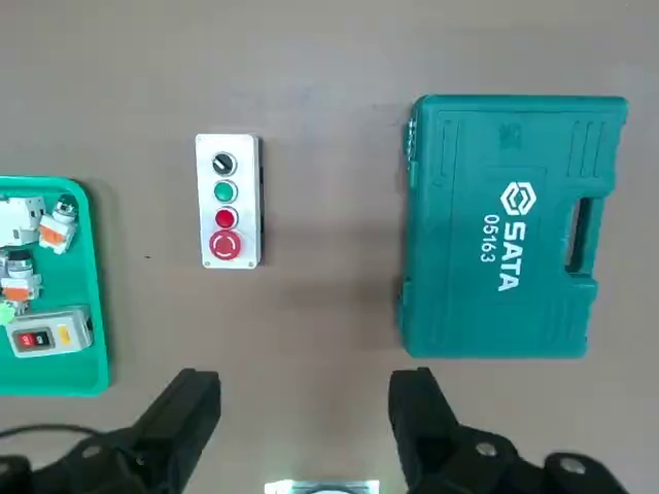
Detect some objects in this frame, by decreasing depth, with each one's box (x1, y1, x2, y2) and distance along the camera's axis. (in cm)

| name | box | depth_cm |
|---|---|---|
| green plastic tray | [0, 176, 110, 395] | 59.0 |
| white electrical switch component | [0, 249, 42, 312] | 56.4 |
| white electrical switch component | [5, 306, 93, 358] | 56.1 |
| white electrical switch component | [39, 195, 78, 254] | 54.8 |
| green plastic toolbox | [398, 96, 627, 358] | 49.1 |
| white electrical switch component | [196, 134, 263, 269] | 48.9 |

